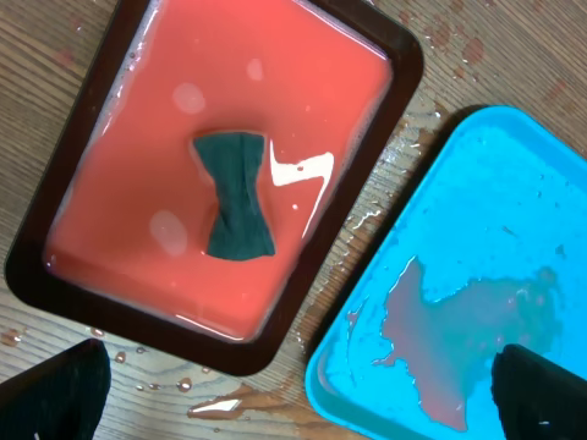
[INFO] point [576, 306] range from camera: 15 inches.
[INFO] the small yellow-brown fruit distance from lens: Small yellow-brown fruit not visible.
[INFO] est. distance point [254, 31] to the dark green sponge @ [236, 194]: 5 inches.
[INFO] red tray (x, y): [55, 183]
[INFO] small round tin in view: Nope.
[INFO] lens-to-point [510, 20] distance: 12 inches.
